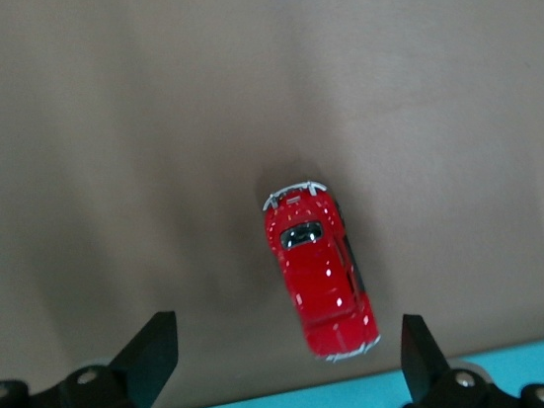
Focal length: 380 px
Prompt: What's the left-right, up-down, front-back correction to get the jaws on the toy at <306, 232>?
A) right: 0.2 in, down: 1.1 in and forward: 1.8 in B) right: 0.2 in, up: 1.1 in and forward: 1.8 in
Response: B

